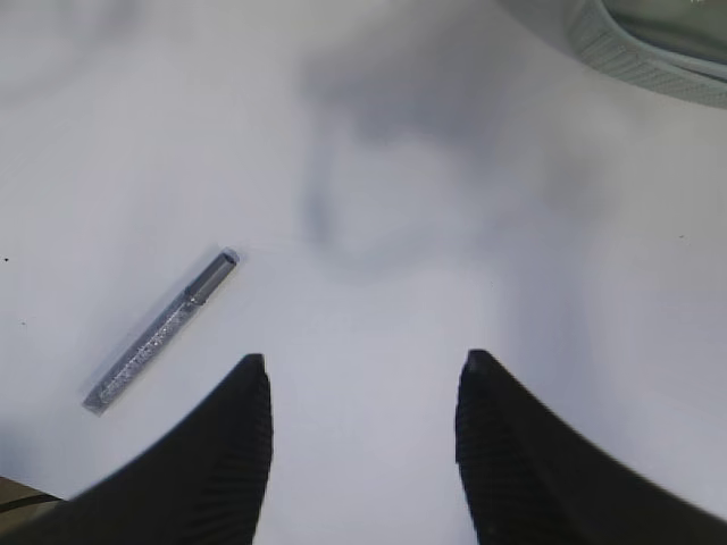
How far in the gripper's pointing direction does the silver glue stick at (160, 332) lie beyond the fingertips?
7.4 in.
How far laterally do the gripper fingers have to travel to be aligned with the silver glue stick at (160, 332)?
4.6 in to the left.
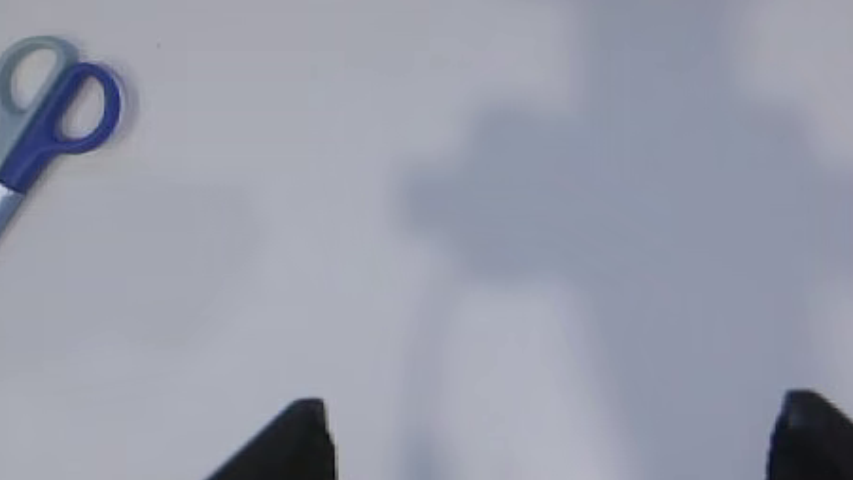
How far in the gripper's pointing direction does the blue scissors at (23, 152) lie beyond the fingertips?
9.0 in.
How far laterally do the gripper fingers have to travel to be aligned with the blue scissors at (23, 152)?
7.3 in to the left.
